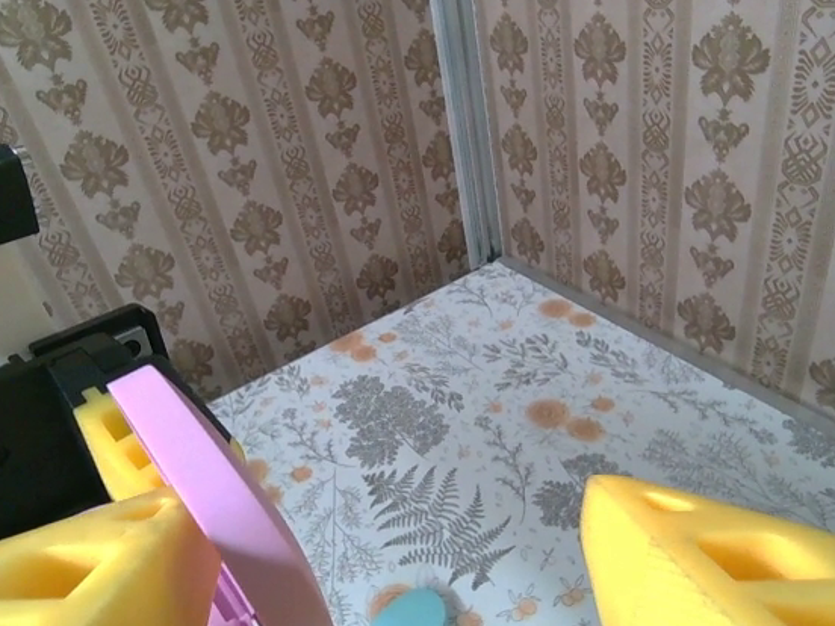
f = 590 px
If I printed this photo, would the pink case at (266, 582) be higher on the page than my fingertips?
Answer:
No
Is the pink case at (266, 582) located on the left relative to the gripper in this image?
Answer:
Yes
